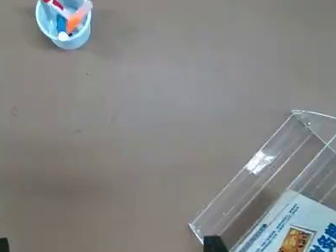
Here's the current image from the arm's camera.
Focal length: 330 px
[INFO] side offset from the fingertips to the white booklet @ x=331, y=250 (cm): 29.3 right
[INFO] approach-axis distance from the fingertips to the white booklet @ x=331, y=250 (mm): 286
